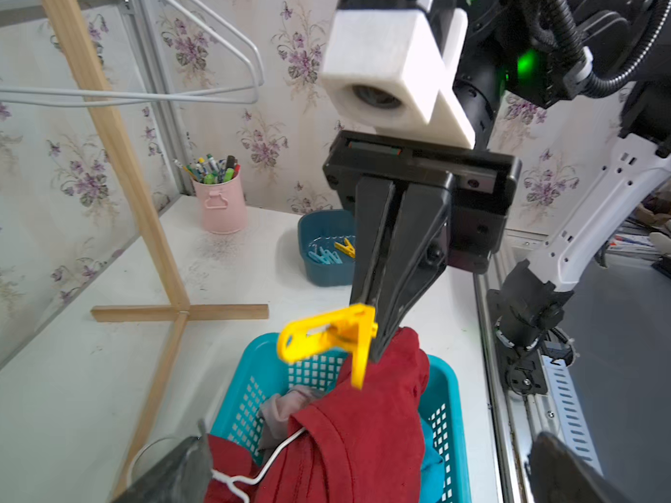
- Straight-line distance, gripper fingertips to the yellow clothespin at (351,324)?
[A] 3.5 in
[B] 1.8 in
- B
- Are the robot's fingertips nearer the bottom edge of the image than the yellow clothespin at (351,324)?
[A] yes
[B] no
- A
